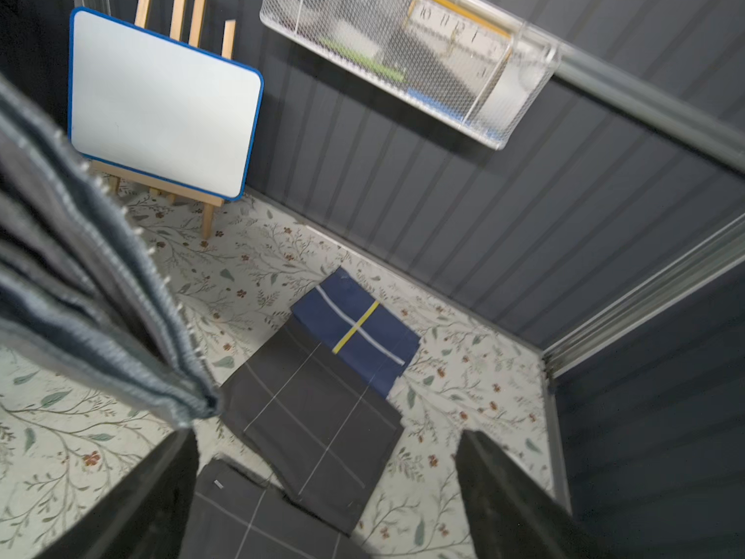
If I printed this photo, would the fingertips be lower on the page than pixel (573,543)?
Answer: No.
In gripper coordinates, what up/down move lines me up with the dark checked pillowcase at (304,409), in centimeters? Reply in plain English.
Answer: For the arm to point straight at the dark checked pillowcase at (304,409), its up/down shift in the end effector's frame is 30.1 cm down.
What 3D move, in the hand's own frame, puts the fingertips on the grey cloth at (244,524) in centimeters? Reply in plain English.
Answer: Approximately 9.8 cm to the left, 32.7 cm down and 14.5 cm forward.
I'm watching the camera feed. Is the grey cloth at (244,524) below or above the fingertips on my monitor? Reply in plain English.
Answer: The grey cloth at (244,524) appears below the fingertips in the image.
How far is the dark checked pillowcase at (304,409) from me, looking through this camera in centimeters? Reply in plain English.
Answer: Maybe 47.2 cm.
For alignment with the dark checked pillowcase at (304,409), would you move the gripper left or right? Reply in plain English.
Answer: The dark checked pillowcase at (304,409)? left.
